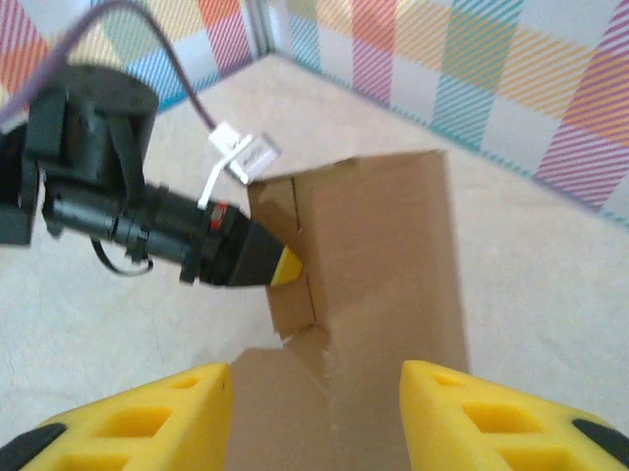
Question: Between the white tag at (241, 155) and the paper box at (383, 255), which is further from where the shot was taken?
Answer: Probably the white tag.

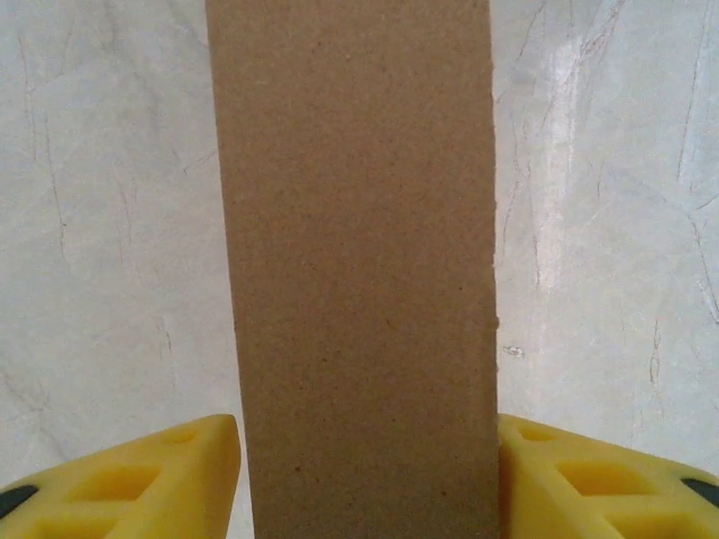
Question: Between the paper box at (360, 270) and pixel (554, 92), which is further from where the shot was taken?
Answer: Probably pixel (554, 92).

